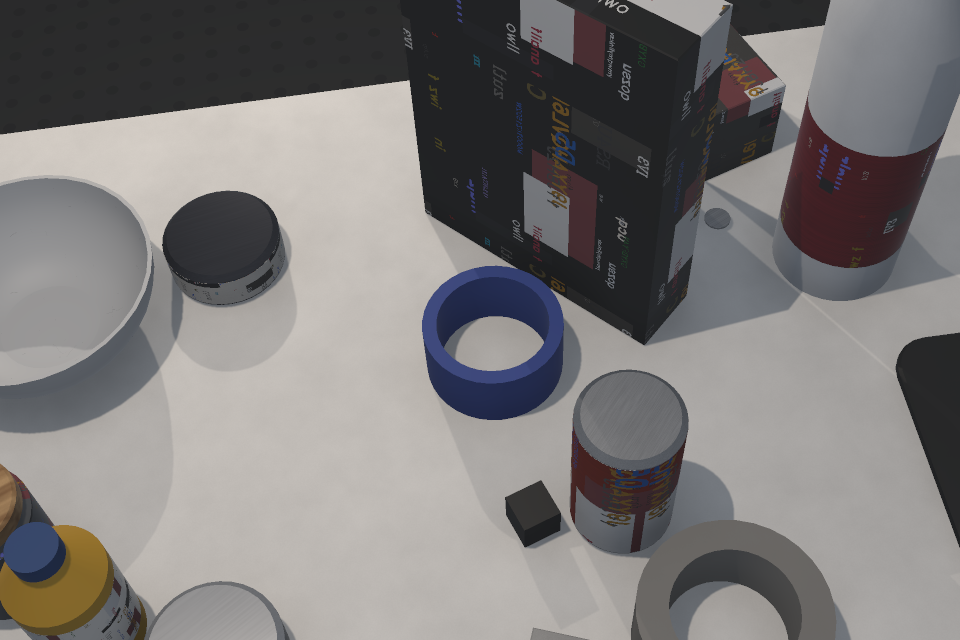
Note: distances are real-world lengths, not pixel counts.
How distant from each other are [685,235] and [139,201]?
428 mm

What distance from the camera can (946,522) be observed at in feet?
2.694

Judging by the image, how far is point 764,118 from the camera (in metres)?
0.958

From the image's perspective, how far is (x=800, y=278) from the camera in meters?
0.917

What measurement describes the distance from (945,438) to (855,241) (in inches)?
5.59

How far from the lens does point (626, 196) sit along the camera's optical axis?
0.793m

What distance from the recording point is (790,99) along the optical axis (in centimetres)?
103.0

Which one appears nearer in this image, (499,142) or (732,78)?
(499,142)

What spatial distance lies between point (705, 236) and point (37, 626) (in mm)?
532

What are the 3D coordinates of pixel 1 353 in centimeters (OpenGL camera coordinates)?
(-34.1, -2.4, -91.8)

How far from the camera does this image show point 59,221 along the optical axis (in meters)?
0.949

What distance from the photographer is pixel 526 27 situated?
2.430 feet

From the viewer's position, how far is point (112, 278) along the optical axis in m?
0.943

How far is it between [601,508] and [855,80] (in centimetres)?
29.3

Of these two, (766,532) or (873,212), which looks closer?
(766,532)

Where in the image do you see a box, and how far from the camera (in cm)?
(572, 139), 78.8 cm

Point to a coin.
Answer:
[717,218]

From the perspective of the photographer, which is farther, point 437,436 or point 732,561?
point 437,436

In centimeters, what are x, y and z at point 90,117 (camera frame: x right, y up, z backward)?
(-62.5, 32.5, -206.8)
